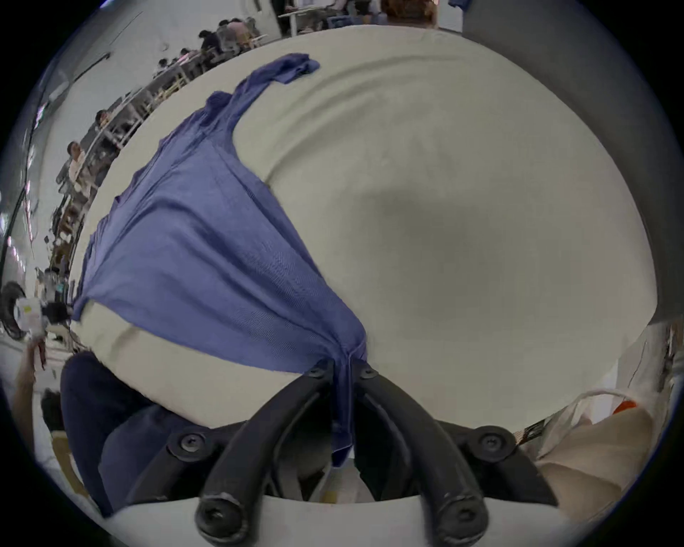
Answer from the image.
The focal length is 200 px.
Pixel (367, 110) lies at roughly 20 centimeters from the camera.
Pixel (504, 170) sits 15 centimeters from the camera.
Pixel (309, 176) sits 18 centimeters from the camera.
